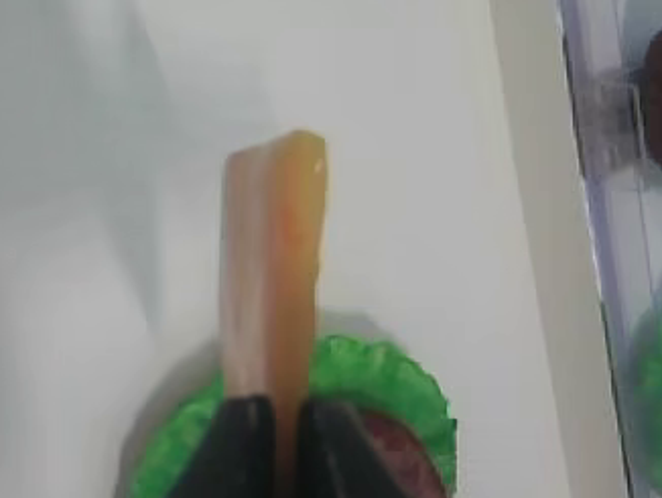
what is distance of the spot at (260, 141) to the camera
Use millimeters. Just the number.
316

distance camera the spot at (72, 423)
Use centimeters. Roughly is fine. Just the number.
30

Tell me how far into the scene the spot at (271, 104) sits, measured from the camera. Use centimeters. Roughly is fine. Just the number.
32

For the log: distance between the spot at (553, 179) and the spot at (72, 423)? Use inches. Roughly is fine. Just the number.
7

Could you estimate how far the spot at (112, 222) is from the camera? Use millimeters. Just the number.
299

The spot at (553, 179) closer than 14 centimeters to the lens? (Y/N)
N

